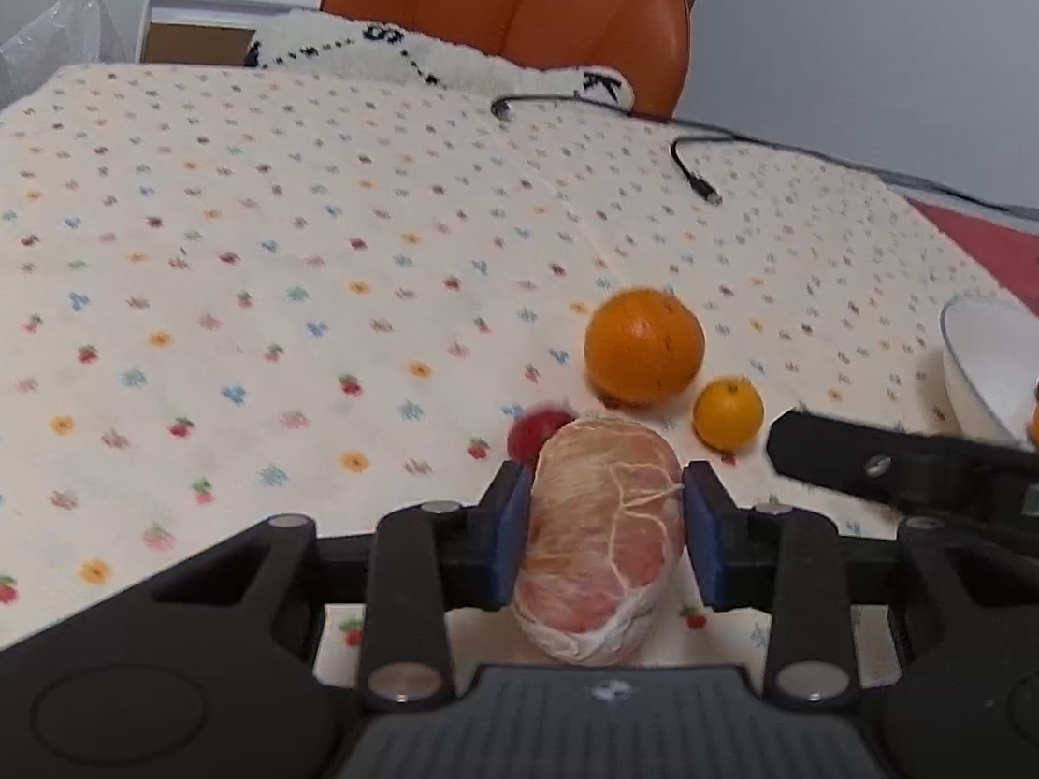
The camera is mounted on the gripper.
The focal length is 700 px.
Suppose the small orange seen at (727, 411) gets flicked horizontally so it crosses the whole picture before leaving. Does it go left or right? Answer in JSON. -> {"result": "left"}
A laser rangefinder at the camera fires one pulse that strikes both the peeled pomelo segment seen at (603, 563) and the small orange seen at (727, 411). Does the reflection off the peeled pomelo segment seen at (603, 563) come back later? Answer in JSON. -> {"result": "no"}
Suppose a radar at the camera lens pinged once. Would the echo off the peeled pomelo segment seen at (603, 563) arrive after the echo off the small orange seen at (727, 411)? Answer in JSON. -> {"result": "no"}
